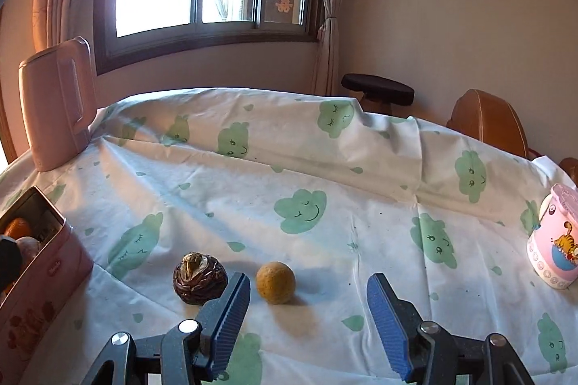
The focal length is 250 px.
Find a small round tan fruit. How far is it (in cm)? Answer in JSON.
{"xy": [274, 280], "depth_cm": 14.4}
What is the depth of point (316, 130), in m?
0.272
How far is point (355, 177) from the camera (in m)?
0.256
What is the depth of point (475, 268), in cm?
18.0
